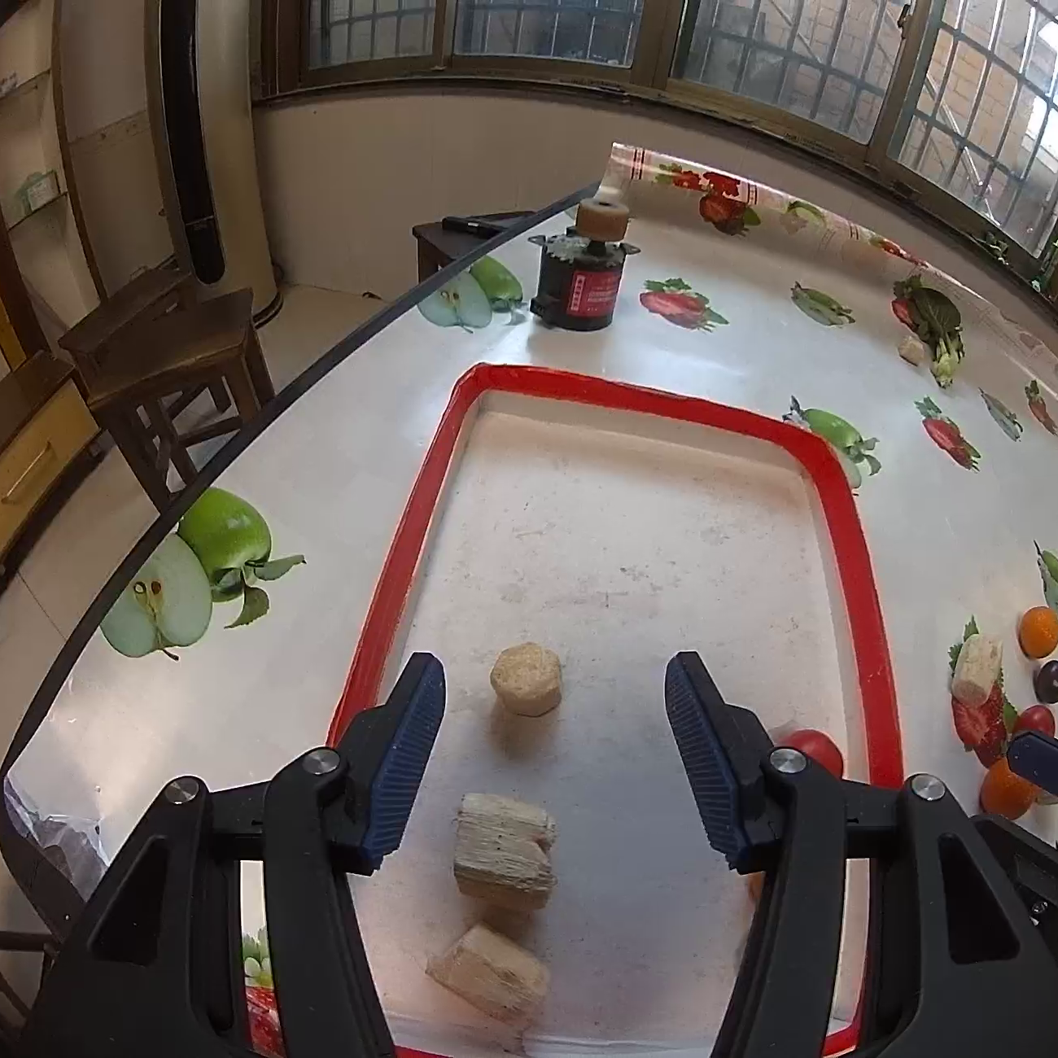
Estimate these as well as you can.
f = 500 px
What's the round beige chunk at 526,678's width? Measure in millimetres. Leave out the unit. 24
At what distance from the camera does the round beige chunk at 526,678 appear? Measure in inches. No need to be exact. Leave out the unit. 7
